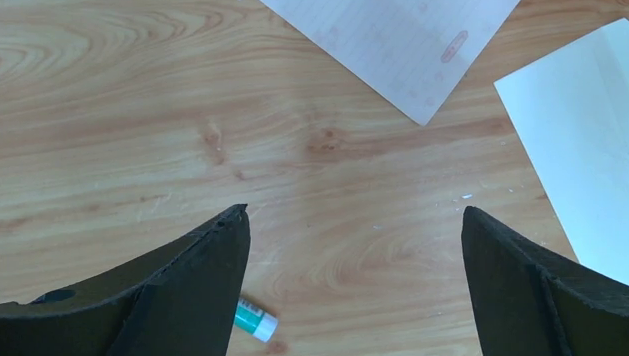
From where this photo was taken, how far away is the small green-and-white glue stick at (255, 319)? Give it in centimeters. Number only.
33.9
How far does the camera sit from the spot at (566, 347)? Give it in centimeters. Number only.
7.2
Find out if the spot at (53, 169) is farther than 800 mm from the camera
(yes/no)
no
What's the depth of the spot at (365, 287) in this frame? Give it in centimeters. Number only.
35.5
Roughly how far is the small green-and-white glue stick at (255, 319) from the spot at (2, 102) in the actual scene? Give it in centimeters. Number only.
25.3
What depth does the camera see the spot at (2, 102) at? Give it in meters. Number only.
0.348
